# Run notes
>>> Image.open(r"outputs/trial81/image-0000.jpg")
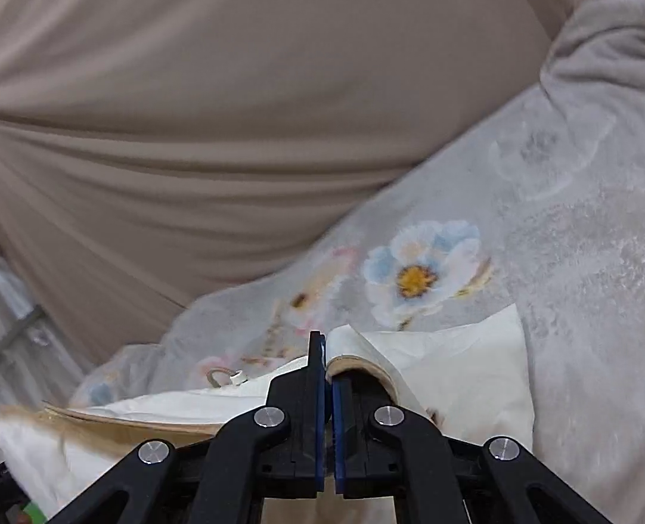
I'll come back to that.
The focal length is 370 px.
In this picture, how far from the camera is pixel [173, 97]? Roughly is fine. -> 21 in.
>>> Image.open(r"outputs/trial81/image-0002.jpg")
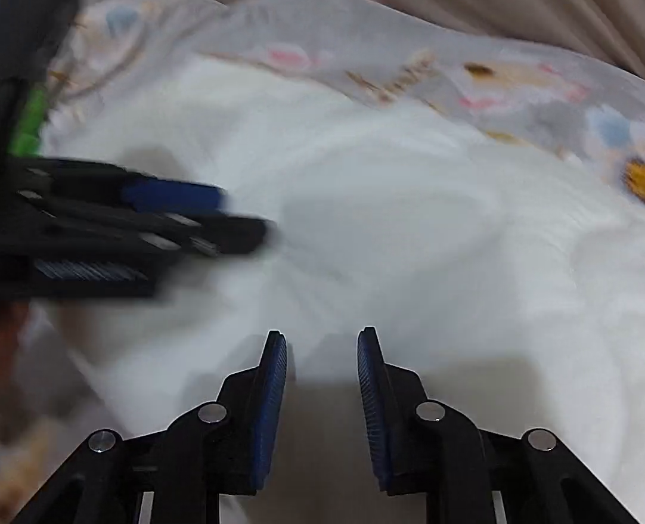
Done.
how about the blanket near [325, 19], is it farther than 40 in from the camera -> No.
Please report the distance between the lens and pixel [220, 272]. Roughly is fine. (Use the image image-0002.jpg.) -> 6 in.
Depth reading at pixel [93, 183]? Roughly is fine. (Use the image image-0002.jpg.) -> 6 in.
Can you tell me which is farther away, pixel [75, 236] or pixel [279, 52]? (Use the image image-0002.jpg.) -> Pixel [279, 52].
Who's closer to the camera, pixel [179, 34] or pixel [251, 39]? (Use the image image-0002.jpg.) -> Pixel [251, 39].
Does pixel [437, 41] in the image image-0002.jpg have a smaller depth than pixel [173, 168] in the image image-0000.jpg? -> Yes.
